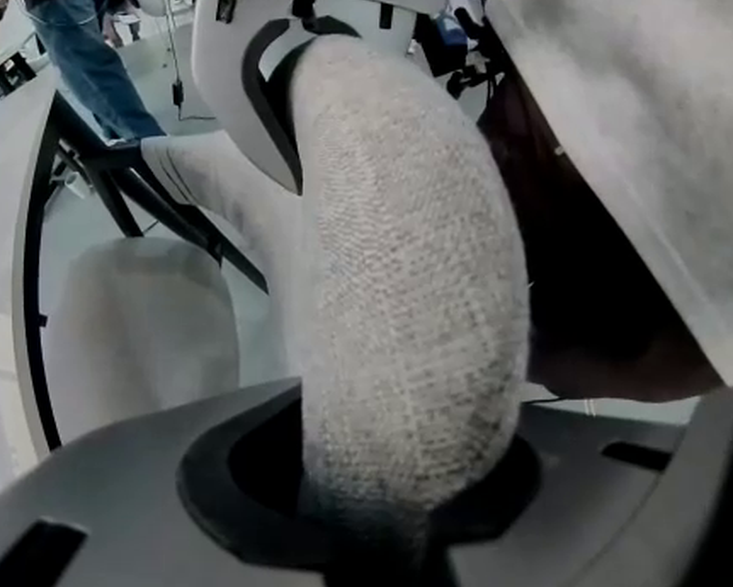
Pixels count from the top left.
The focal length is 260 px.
The chair backrest at [403, 293] appears at a camera distance of 0.133 m.
The distance from the camera to pixel [429, 267] is 0.133 m.
Relative to the camera, pixel [478, 165] sits at a depth of 0.125 m.
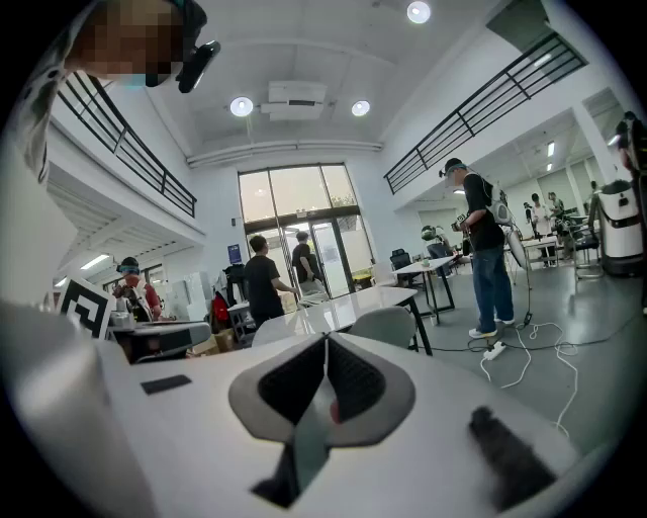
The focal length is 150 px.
Pixel [286, 245] appears at a camera distance of 4.277 m.
The distance from the camera to pixel [333, 285] is 4.533 m.
Relative to the camera, pixel [244, 189] sits at a depth of 4.152 m.
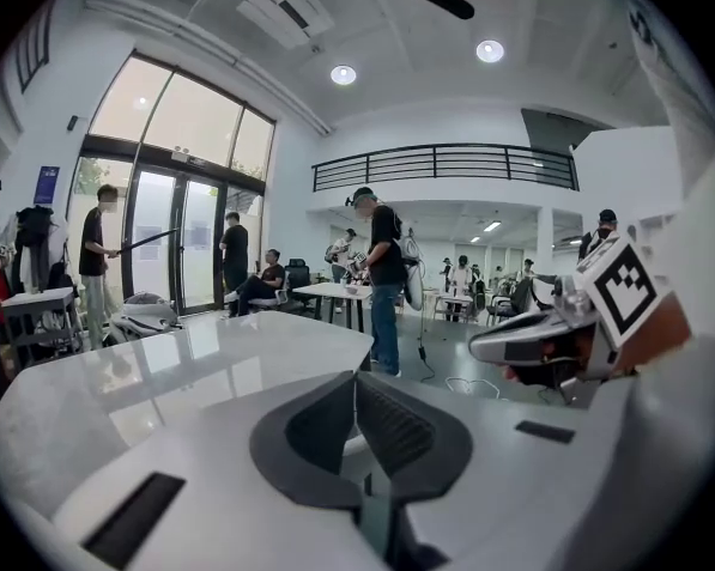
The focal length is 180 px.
Pixel [500, 192] appears at a camera distance of 2.837 m.
The distance from the camera to pixel [397, 152] is 3.651 m.
Relative to the camera, pixel [268, 150] sits at a depth of 3.540 m.
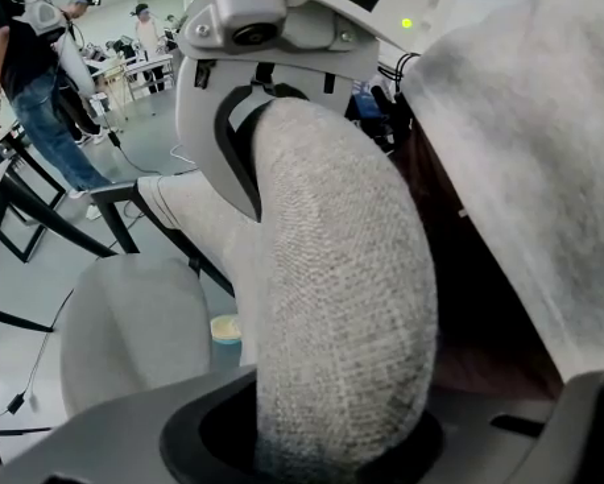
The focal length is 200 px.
Pixel [338, 359] appears at a camera distance of 0.068 m.
The distance from the camera to pixel [164, 173] is 1.264 m.
Relative to the camera, pixel [392, 381] sits at a depth of 0.064 m.
